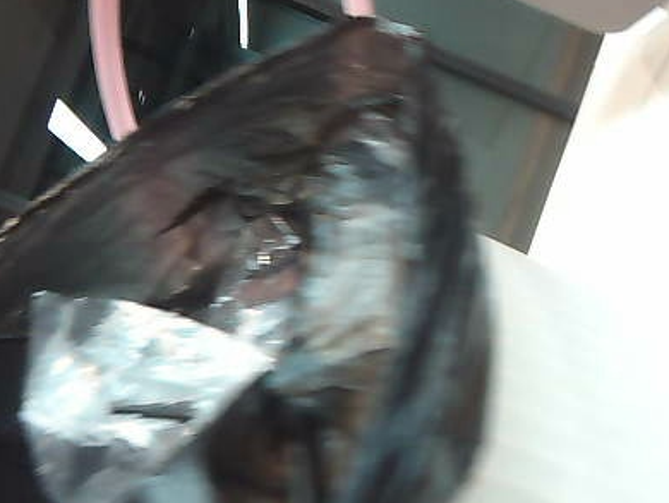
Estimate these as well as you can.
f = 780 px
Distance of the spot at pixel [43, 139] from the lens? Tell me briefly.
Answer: From the lens, the spot at pixel [43, 139] is about 123.2 inches away.
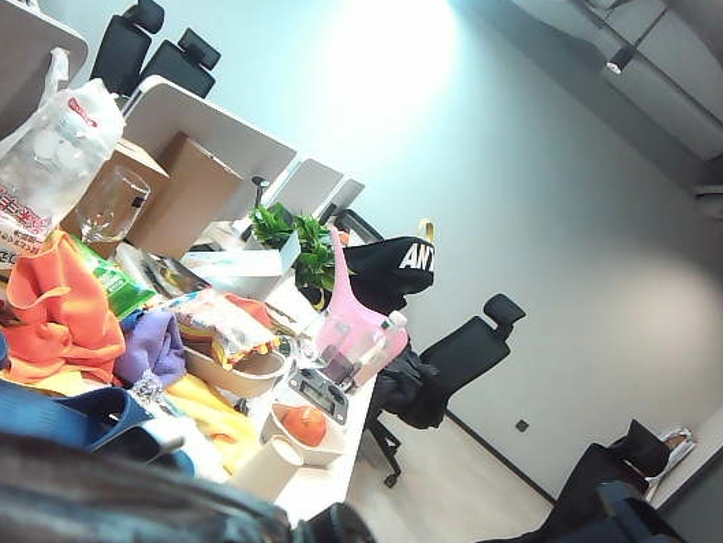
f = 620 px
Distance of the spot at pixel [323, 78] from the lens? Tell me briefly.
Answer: From the lens, the spot at pixel [323, 78] is about 196.4 inches away.
